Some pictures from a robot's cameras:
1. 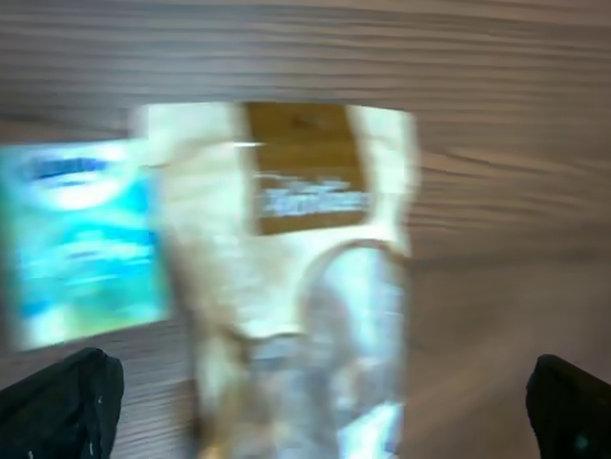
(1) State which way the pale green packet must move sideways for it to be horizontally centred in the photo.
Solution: right
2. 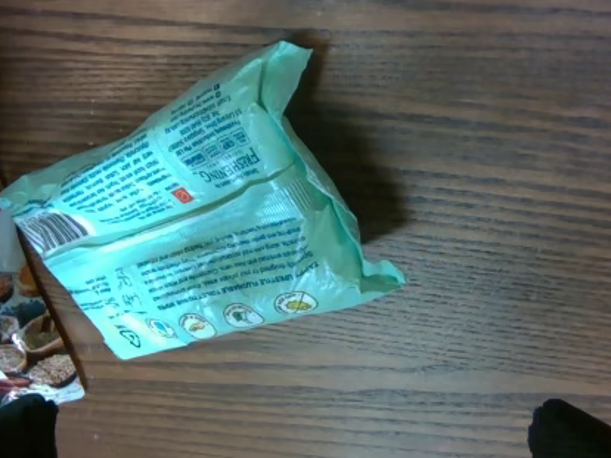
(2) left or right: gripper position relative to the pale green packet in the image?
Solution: right
